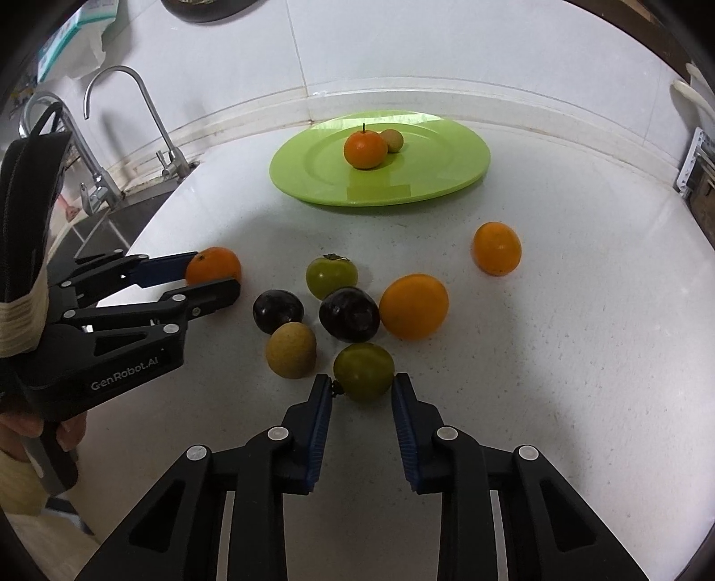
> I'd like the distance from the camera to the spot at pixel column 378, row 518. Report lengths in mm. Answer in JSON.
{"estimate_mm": 99}
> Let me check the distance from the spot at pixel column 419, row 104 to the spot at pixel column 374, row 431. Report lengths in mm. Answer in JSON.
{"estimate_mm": 400}
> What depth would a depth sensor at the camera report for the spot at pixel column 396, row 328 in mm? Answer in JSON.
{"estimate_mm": 132}
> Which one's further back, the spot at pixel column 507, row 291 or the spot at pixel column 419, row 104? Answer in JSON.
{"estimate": "spot at pixel column 419, row 104"}
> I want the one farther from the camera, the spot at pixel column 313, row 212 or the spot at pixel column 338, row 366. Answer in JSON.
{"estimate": "spot at pixel column 313, row 212"}
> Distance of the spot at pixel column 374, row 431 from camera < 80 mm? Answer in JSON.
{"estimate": false}
